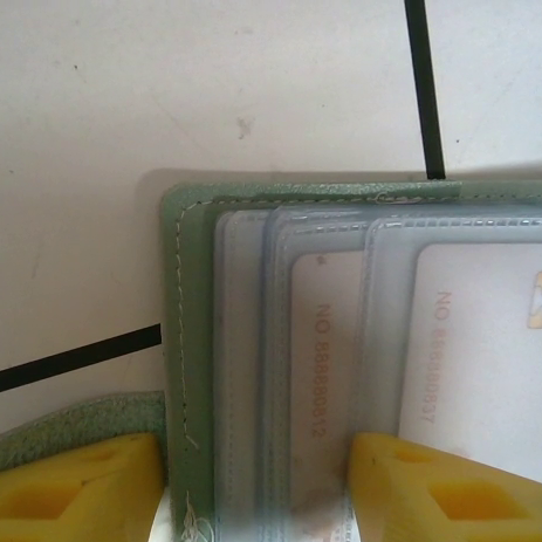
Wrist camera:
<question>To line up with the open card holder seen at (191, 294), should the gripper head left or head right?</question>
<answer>left</answer>
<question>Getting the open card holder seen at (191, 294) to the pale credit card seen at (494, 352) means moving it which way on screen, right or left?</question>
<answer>right</answer>
